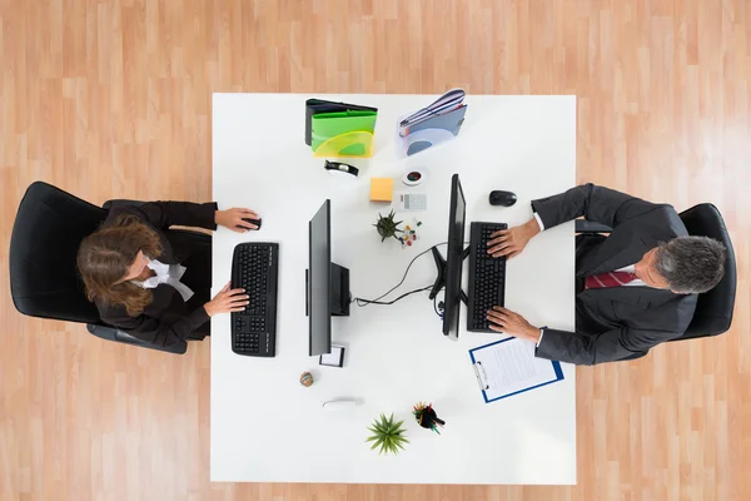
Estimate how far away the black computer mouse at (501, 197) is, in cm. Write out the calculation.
Endpoints: (488, 197), (516, 199)
Physical size: about 11.7 cm
Size in pixels = sqrt((516 - 488)^2 + (199 - 197)^2) = 28 px
Focal length: about 480 px
Distance from the camera = focal length * physical size / size in pixels = 480 * 11.7 / 28 = 200.6 cm
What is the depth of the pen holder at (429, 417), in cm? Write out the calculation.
Endpoints: (416, 404), (439, 433)
Physical size: about 14.3 cm
Size in pixels = sqrt((439 - 416)^2 + (433 - 404)^2) = 37 px
Distance from the camera = focal length * physical size / size in pixels = 480 * 14.3 / 37 = 185.5 cm
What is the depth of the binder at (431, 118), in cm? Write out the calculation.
Endpoints: (399, 147), (467, 105)
Physical size: about 31.0 cm
Size in pixels = sqrt((467 - 399)^2 + (147 - 105)^2) = 80 px
Distance from the camera = focal length * physical size / size in pixels = 480 * 31.0 / 80 = 186.0 cm
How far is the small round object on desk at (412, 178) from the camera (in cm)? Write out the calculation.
Endpoints: (403, 178), (423, 178)
Physical size: about 8.7 cm
Size in pixels = 423 - 403 = 20 px
Distance from the camera = focal length * physical size / size in pixels = 480 * 8.7 / 20 = 208.8 cm
